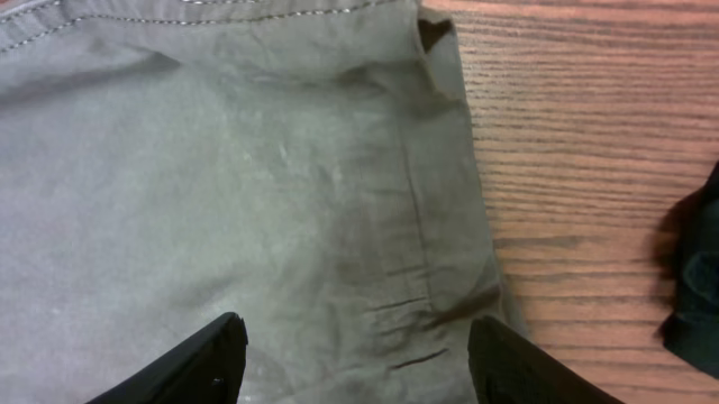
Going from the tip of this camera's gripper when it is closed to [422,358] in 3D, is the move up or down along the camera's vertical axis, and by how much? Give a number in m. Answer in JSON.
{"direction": "down", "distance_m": 0.041}

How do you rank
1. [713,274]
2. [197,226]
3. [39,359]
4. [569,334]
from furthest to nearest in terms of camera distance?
1. [39,359]
2. [197,226]
3. [569,334]
4. [713,274]

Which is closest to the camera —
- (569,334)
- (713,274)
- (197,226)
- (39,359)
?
(713,274)

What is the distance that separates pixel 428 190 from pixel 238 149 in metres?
0.092

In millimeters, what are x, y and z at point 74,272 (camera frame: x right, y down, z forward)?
(-155, 40, 199)

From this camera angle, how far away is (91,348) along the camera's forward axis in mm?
204

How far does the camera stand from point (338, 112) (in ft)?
0.548

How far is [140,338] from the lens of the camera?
198mm

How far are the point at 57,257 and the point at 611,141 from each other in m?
0.282

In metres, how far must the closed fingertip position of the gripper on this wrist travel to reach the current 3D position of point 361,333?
0.087

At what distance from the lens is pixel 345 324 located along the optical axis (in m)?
0.177

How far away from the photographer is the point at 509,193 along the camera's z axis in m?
0.160

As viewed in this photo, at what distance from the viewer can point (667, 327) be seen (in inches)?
6.13

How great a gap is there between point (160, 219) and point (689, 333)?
0.242 meters

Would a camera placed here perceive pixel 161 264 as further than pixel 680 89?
Yes

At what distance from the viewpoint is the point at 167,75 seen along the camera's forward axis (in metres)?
0.176

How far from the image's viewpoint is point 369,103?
6.50 inches

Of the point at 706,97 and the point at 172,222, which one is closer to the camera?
the point at 706,97

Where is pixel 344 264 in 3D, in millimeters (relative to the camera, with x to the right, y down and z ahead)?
(-6, 31, 175)

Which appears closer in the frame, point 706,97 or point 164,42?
point 706,97

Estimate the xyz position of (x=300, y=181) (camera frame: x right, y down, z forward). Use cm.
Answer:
(-2.6, -0.9, 17.3)

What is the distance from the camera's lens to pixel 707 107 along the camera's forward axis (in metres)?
0.144

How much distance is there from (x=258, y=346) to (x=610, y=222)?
0.175m

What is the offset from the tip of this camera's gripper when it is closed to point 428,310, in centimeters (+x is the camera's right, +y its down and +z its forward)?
(3.4, 1.7, 7.6)

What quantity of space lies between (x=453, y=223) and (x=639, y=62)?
0.324 feet

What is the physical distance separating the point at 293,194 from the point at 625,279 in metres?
0.152

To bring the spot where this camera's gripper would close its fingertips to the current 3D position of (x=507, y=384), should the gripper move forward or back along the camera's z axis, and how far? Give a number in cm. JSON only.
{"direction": "back", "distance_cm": 2.1}
